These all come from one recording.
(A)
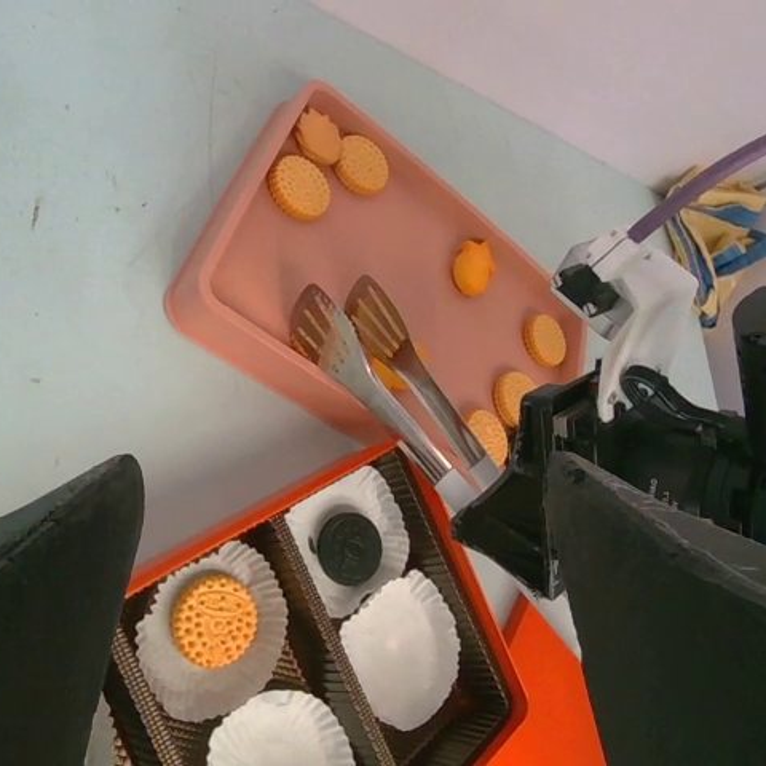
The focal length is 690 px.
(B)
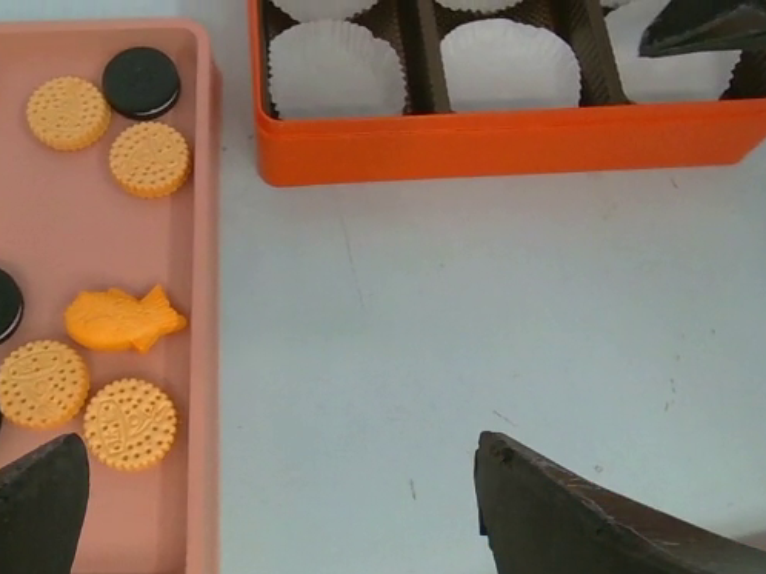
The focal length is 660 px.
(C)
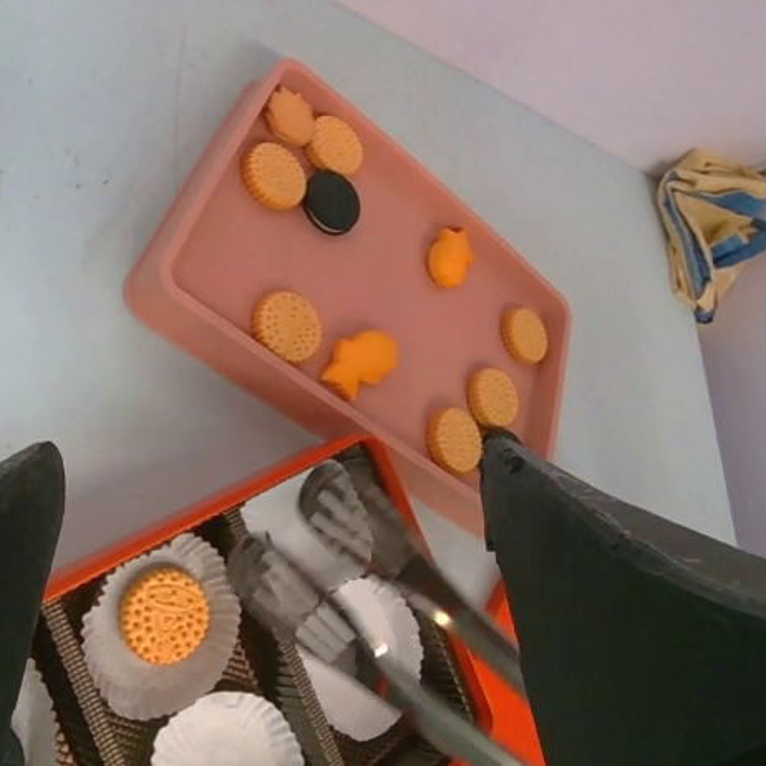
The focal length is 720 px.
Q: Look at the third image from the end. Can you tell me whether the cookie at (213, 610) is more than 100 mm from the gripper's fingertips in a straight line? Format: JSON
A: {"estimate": true}
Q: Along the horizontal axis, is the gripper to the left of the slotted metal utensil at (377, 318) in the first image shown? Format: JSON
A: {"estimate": true}
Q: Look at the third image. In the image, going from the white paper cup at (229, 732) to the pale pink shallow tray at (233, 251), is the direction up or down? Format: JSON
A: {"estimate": "up"}
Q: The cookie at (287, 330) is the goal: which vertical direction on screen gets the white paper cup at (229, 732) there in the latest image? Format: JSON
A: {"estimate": "up"}
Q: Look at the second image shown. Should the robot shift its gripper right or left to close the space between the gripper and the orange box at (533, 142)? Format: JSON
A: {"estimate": "right"}
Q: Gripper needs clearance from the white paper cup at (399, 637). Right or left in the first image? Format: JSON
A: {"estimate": "left"}
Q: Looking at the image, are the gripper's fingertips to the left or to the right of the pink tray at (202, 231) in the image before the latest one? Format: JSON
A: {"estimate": "right"}
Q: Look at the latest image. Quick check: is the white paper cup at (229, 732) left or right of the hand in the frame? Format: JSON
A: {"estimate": "left"}
